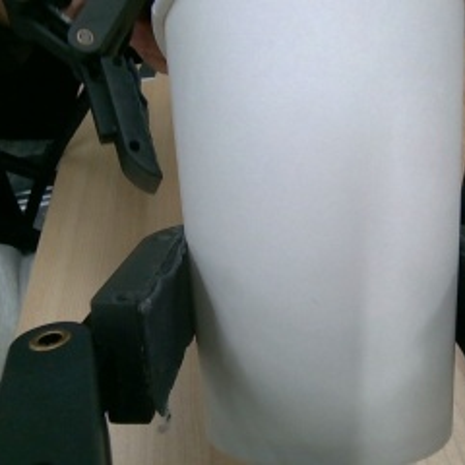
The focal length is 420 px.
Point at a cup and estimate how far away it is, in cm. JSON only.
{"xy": [320, 221], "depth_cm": 7.0}
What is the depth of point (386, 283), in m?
0.073
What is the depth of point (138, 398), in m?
0.068
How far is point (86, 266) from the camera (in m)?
0.280
